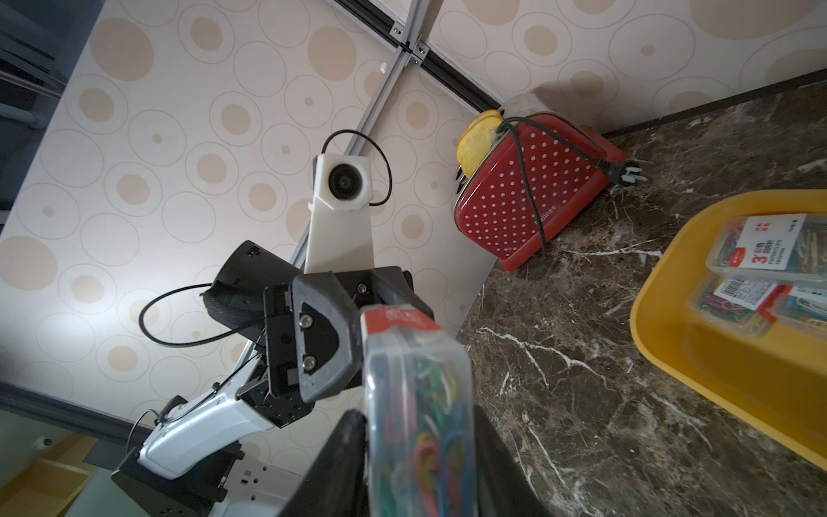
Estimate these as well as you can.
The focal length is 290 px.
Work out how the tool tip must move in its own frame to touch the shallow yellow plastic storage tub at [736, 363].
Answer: right by 286 millimetres, down by 105 millimetres and forward by 129 millimetres
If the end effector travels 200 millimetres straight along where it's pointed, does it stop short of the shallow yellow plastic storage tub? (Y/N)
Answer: N
